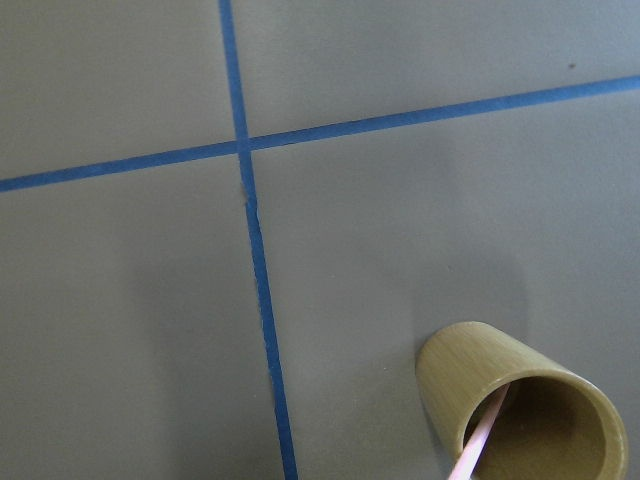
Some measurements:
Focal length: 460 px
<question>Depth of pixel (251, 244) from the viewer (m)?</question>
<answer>0.364</answer>
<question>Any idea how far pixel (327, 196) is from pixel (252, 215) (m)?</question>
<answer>0.061</answer>
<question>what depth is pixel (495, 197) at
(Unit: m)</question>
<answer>0.357</answer>
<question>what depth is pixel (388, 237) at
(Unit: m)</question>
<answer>0.360</answer>
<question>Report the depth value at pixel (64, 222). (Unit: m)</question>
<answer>0.371</answer>
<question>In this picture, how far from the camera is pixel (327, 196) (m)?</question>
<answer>0.363</answer>
